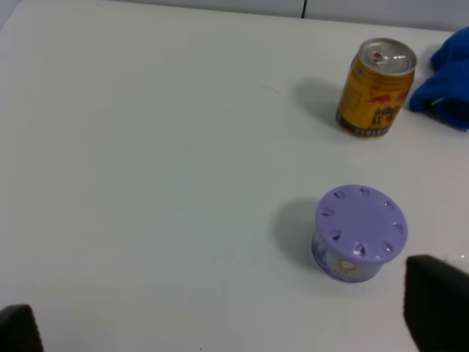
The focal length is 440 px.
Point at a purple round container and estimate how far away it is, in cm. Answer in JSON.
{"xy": [359, 232], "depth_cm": 37.3}
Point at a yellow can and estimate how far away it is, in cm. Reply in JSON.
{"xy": [375, 88], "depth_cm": 46.9}
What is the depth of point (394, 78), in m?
0.454
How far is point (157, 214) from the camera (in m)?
0.431
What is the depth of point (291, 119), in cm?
53.8
